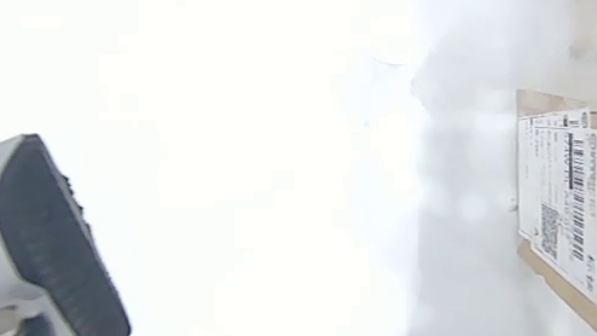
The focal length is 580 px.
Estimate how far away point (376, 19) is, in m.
0.381
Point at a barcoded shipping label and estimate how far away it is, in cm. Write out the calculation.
Position in the image: (560, 149)
Edges: (557, 113), (559, 273)
Size in the image = √((559 - 557)² + (273 - 113)²) = 160 px
Actual size ≈ 8.3 cm
Depth = focal length · actual size / size in the image = 580 · 8.3 / 160 = 30.1 cm
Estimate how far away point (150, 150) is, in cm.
39.3
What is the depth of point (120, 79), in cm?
39.0
